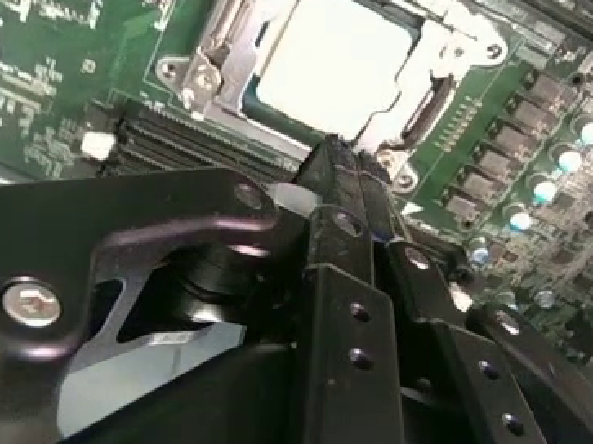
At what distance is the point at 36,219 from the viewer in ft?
0.265

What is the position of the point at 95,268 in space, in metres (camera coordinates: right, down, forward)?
(-0.025, 0.006, 0.079)

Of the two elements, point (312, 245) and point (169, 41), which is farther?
point (169, 41)

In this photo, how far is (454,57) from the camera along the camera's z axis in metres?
0.212

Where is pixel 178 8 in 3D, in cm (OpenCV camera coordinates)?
(-3.8, -6.9, 21.0)

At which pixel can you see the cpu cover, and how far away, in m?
(224,20), 0.204 m

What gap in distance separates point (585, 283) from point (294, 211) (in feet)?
0.615

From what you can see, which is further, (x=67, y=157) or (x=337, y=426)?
(x=67, y=157)

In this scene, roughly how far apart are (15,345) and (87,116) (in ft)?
0.578

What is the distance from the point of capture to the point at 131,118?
222 mm

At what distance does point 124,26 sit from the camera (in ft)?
0.700

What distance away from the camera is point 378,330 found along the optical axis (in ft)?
0.294

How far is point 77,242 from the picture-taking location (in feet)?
0.265

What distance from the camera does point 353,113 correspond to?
220 mm

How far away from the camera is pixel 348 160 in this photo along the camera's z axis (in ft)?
0.510

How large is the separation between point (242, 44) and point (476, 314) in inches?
5.03

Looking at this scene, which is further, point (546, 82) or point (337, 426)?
point (546, 82)

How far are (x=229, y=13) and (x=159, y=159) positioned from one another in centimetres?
6.1
